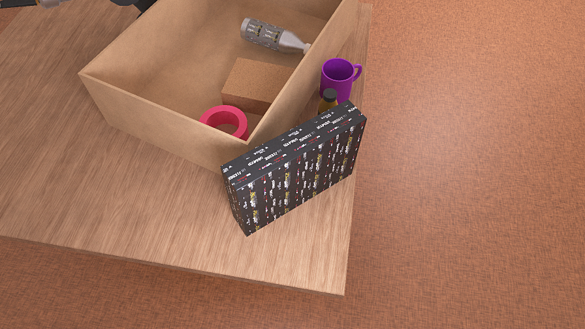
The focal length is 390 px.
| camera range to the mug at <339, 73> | 101 cm. |
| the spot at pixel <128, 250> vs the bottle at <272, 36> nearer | The spot at pixel <128, 250>. |
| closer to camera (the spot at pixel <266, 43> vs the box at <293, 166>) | The box at <293, 166>. |
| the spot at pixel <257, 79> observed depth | 96 cm. |
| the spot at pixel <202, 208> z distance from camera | 84 cm. |
